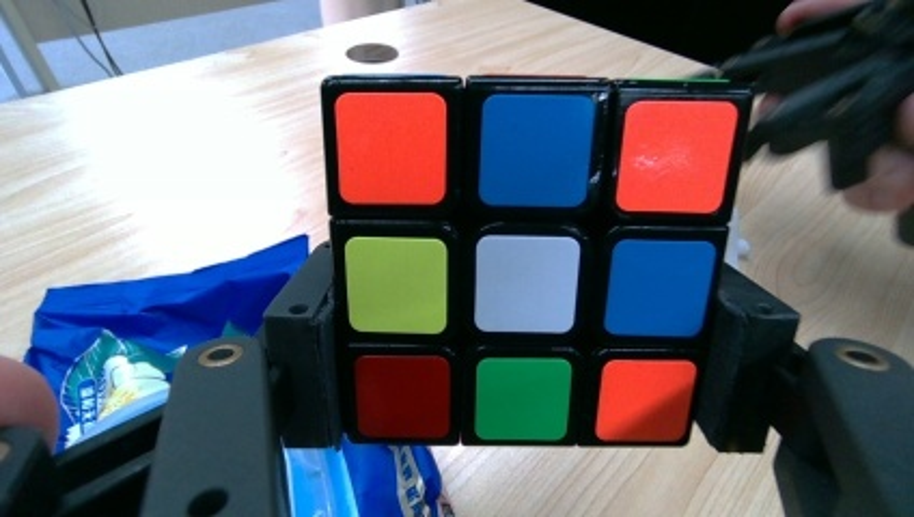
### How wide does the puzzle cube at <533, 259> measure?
63mm.

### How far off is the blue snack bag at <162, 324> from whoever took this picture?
187mm.

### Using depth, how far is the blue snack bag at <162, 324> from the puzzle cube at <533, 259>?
174mm.

